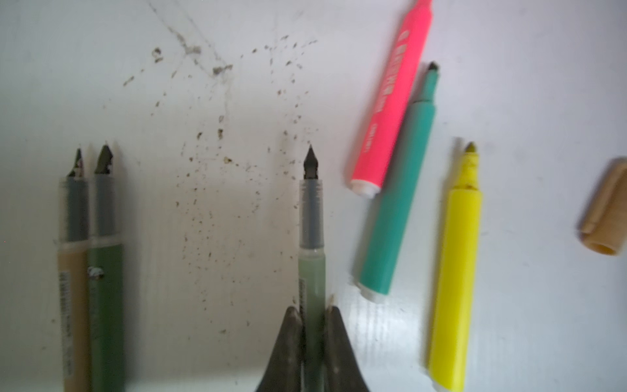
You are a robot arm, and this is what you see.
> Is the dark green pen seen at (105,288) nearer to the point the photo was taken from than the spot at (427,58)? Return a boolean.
True
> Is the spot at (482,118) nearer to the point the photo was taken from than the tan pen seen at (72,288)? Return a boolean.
False
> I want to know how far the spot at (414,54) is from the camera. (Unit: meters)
The depth is 0.111 m.
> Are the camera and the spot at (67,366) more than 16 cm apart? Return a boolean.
False
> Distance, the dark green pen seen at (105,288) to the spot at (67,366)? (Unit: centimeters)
That's roughly 3.2 cm.
